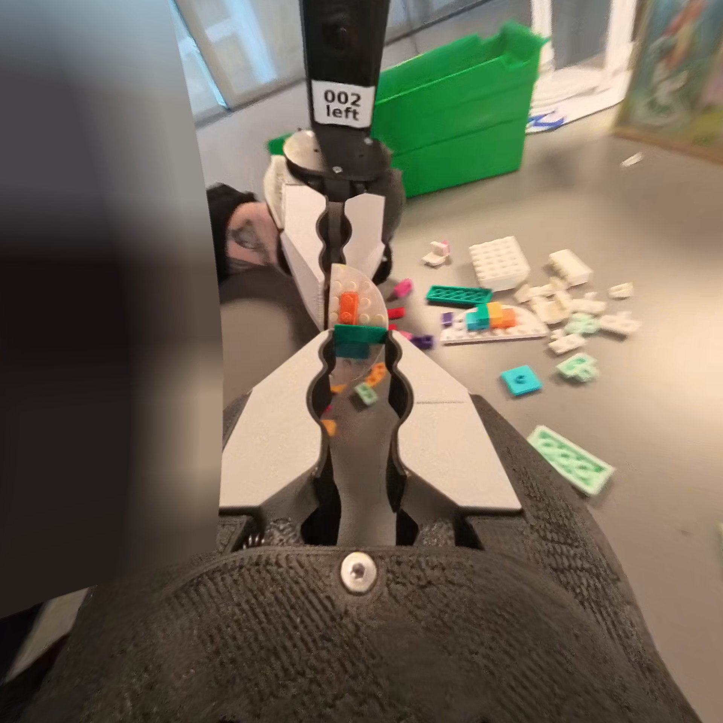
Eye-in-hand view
**Question:** From the camera, how far is the point at (417, 200)? Answer in a sentence.
**Answer:** The range from the camera to the point at (417, 200) is 14.5 inches.

**Question:** Which of the two, the point at (461, 351) or the point at (480, 197), is further from the camera? Answer in a sentence.
**Answer:** Between the point at (461, 351) and the point at (480, 197), the object deeper in the scene is the point at (480, 197).

**Question:** I want to know how far the point at (572, 329) is from the camera. Tell me briefly.
**Answer:** The depth of the point at (572, 329) is 7.4 inches.

